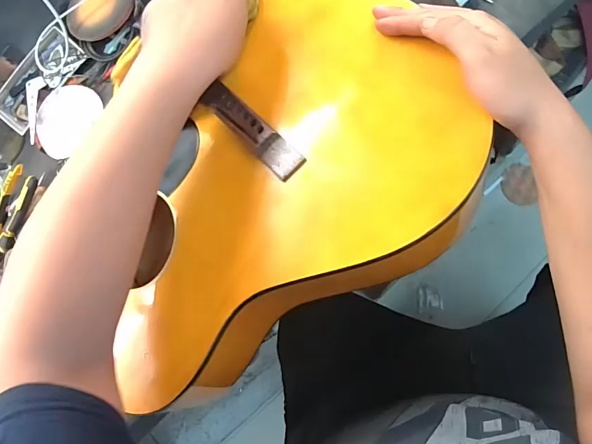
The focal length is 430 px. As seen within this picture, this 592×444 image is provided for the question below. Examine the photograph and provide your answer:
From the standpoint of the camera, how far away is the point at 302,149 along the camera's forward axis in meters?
0.345

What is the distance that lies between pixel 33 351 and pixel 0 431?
2.24 inches

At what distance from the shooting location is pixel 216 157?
36.8 cm

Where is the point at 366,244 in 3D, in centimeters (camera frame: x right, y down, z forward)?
(5.2, 1.6, 31.2)

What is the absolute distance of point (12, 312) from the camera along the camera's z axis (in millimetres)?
226

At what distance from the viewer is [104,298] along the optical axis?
27.2 centimetres

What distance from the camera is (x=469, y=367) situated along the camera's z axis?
517 millimetres

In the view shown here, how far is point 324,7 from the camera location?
37.5cm

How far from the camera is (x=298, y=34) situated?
0.377 meters

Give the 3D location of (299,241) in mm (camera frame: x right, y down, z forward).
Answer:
(3, 15, 330)

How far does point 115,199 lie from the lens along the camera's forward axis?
10.41 inches

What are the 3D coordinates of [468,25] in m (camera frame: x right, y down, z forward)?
(0.116, -0.141, 0.259)

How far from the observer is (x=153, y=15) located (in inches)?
12.84
